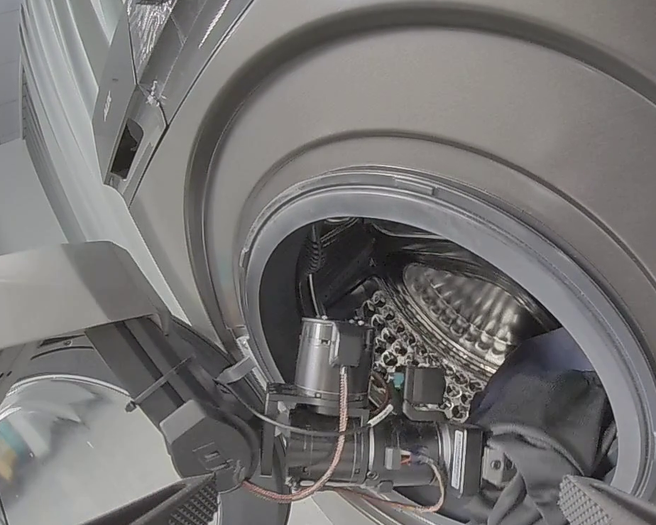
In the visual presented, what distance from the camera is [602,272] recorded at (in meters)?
0.11

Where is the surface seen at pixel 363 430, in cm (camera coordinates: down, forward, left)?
(12.1, 25.0, -2.3)

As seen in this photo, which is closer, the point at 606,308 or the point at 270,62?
the point at 606,308

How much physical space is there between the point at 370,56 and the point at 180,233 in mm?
245

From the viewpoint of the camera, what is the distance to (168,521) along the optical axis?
7.4 cm

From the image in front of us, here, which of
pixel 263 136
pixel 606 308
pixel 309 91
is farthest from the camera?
pixel 263 136

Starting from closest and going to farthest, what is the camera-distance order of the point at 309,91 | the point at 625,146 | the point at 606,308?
the point at 625,146 < the point at 606,308 < the point at 309,91

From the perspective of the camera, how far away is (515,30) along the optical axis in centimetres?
9.7

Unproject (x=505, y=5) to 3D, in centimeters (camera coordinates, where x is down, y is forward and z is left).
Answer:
(-8.0, 9.3, -5.1)

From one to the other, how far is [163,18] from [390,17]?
15.3cm

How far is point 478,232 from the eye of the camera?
0.14 m

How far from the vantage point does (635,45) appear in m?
0.07

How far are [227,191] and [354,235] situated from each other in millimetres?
318

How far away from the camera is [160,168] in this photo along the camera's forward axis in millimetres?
297

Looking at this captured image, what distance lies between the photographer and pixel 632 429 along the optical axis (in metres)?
0.12

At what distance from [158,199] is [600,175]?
334 millimetres

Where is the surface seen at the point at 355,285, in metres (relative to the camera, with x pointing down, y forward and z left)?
(0.037, 0.591, -0.043)

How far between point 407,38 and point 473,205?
0.07 m

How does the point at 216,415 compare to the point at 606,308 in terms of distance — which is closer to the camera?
the point at 606,308

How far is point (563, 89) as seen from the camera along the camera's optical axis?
0.316ft

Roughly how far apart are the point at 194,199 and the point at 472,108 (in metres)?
0.23

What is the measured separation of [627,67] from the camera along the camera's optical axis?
7.7cm

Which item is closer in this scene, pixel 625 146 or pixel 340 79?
pixel 625 146
